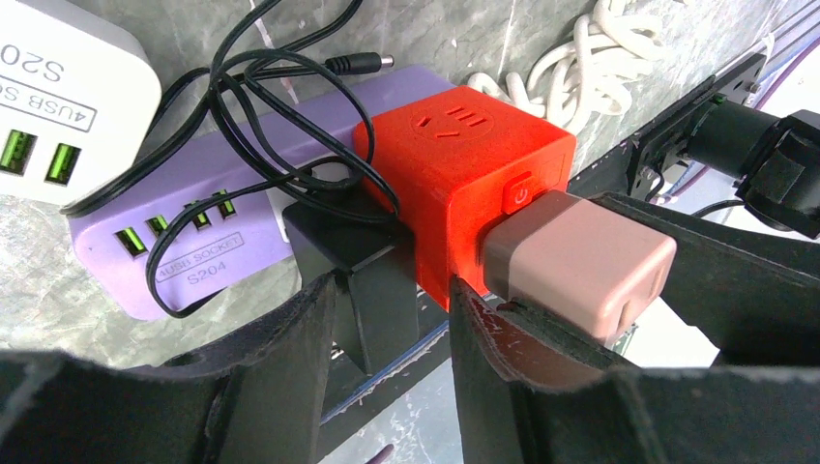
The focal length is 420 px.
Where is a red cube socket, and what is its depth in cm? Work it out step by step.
Location: (471, 157)
Edge pixels: (401, 217), (573, 151)
Span in pixels = sqrt((573 - 401)^2 + (217 - 151)^2) = 184 px
True span ≈ 6.5 cm
Distance from the camera = focal length * true span / span in pixels = 420 * 6.5 / 184 = 14.8 cm
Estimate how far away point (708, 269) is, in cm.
12.8
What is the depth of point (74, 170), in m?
0.117
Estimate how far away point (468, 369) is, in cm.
9.7
